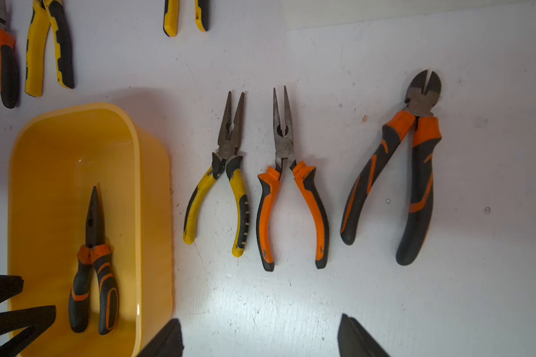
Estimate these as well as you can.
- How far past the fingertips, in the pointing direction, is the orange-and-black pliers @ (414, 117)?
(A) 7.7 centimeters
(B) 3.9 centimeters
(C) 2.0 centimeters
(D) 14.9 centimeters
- (D)
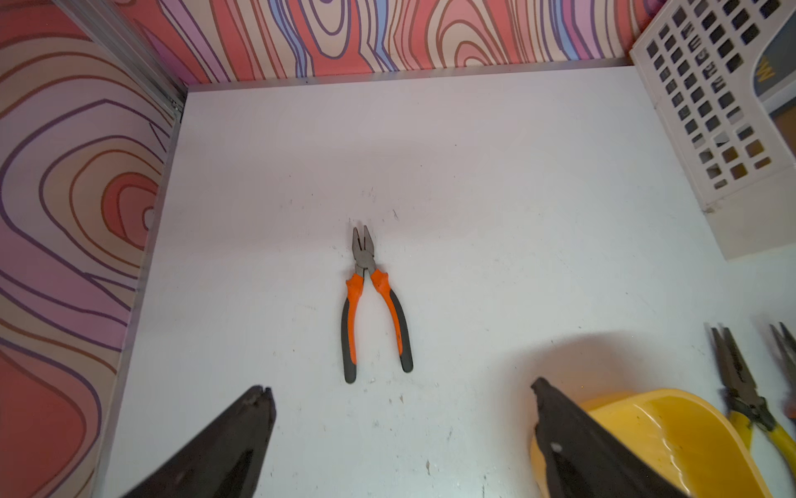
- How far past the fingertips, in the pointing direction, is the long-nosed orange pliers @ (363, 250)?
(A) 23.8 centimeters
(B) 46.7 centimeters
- (A)
